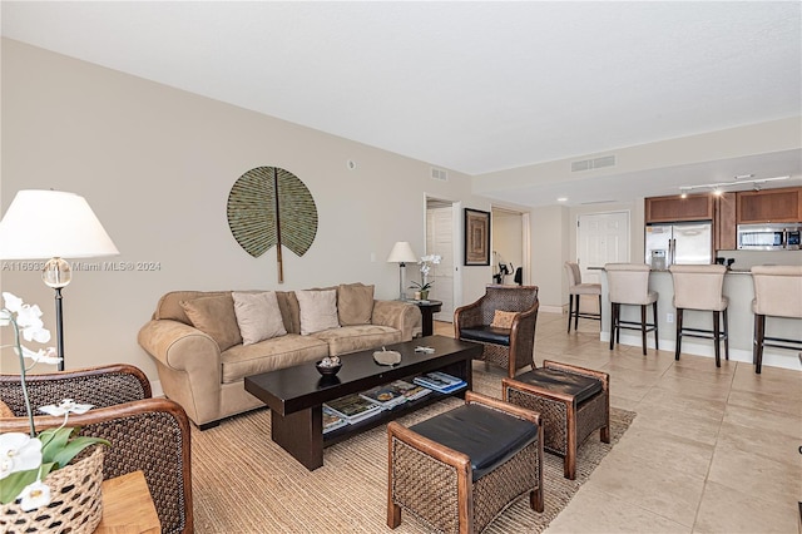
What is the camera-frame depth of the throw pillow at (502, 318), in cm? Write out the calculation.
Edges: (490, 326), (517, 313)
Physical span across the view ≈ 31.0 cm
Apparent span = √((517 − 490)² + (326 − 313)²) = 30 px
Focal length ≈ 390 px
Depth = focal length × physical span / apparent span = 390 × 31.0 / 30 = 403.0 cm
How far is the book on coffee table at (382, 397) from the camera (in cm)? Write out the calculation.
Edges: (364, 399), (403, 390)
Physical span across the view ≈ 29.0 cm
Apparent span = √((403 − 364)² + (399 − 390)²) = 40 px
Depth = focal length × physical span / apparent span = 390 × 29.0 / 40 = 282.8 cm
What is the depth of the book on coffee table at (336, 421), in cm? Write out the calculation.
Edges: (324, 406), (324, 433)
Physical span across the view ≈ 17.2 cm
Apparent span = 433 − 406 = 27 px
Depth = focal length × physical span / apparent span = 390 × 17.2 / 27 = 248.4 cm
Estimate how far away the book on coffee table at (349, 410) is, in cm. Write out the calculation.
Edges: (324, 407), (381, 411)
Physical span across the view ≈ 38.4 cm
Apparent span = √((381 − 324)² + (411 − 407)²) = 57 px
Depth = focal length × physical span / apparent span = 390 × 38.4 / 57 = 262.7 cm
